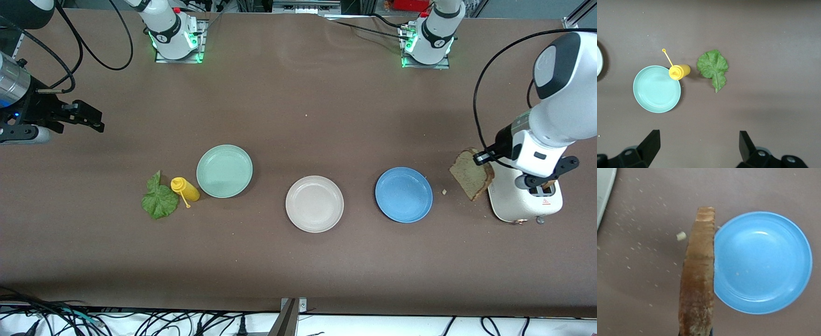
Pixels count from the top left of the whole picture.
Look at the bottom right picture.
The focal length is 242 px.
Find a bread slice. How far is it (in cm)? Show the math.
Position in the image: (698, 277)
Edges: (681, 276), (713, 277)
Size in pixels = sqrt((713 - 681)^2 + (277 - 276)^2) = 32 px
Physical size: about 1.9 cm
Distance from the camera = focal length * physical size / size in pixels = 242 * 1.9 / 32 = 14.4 cm
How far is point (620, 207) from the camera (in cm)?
46.0
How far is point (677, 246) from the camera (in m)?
0.474
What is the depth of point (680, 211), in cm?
46.1
